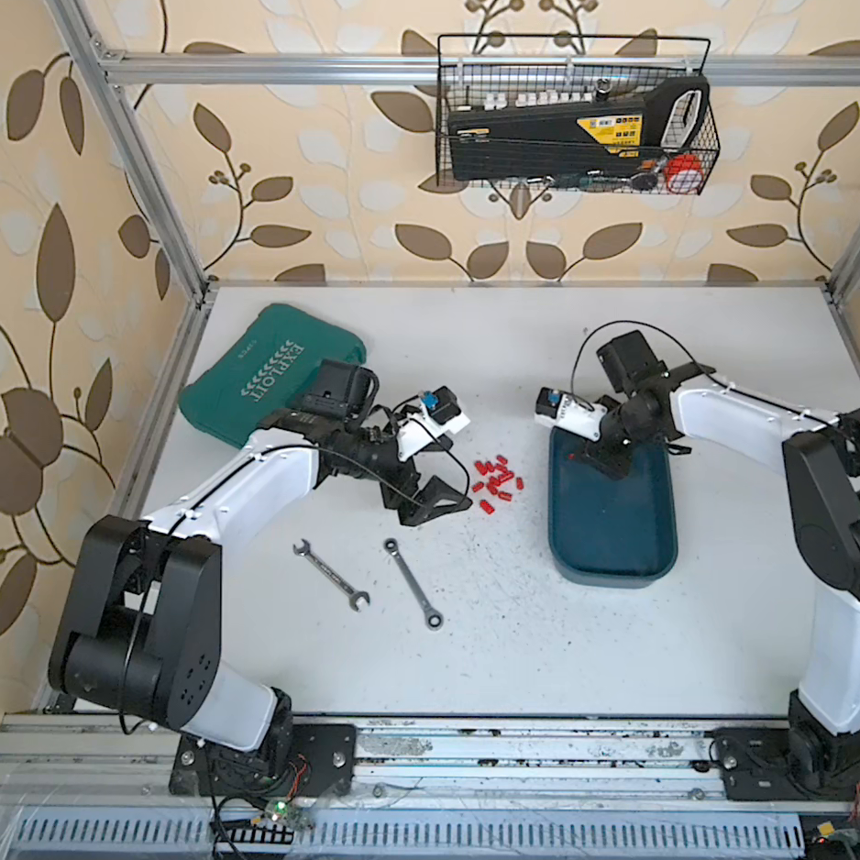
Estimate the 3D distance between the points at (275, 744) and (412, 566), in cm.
28.2
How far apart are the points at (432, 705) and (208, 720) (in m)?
0.326
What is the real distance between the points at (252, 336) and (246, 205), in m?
0.227
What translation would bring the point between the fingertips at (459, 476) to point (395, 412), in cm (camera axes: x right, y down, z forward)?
-7.0, -8.8, -8.8
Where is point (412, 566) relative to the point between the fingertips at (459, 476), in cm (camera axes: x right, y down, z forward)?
-6.5, 13.1, 5.8
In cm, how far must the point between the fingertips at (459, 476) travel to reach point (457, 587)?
16.0
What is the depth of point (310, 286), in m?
1.258
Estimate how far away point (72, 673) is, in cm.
44.9
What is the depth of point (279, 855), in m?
0.704
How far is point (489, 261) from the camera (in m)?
1.228
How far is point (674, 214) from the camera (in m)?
1.140
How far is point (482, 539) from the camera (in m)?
0.930
